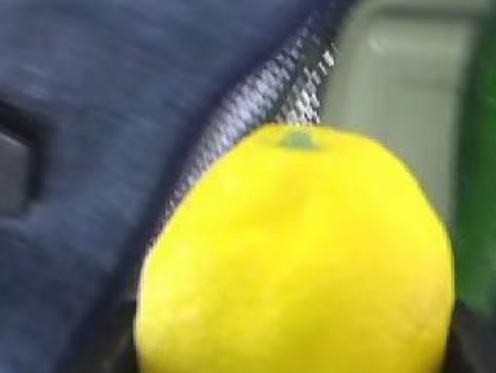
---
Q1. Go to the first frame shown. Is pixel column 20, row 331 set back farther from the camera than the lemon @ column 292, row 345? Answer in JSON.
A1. {"value": true}

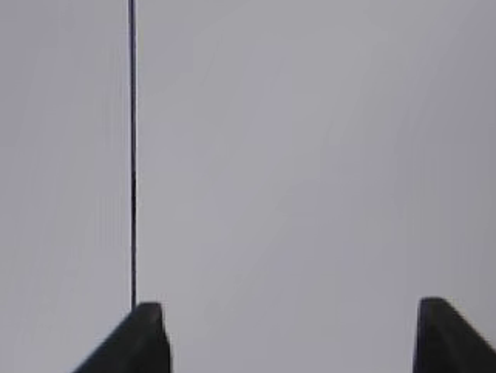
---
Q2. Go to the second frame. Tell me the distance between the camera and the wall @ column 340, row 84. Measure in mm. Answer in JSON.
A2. {"value_mm": 574}

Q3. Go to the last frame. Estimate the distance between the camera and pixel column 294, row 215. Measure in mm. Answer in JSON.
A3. {"value_mm": 617}

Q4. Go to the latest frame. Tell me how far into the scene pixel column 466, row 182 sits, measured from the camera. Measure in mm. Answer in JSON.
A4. {"value_mm": 601}

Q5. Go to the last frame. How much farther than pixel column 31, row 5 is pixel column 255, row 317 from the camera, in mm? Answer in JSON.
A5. {"value_mm": 95}

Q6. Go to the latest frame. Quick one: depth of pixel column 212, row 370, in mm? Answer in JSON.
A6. {"value_mm": 677}

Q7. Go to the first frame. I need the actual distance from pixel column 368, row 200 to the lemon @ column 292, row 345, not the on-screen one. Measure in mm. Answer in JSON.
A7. {"value_mm": 23}

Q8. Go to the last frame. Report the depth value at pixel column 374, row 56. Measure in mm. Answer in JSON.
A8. {"value_mm": 565}

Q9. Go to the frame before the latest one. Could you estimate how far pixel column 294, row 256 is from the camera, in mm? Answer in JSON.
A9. {"value_mm": 100}

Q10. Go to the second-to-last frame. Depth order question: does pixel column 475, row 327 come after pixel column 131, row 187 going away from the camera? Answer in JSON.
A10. {"value": false}

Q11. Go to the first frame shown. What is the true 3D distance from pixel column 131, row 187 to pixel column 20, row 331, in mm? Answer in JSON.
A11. {"value_mm": 44}

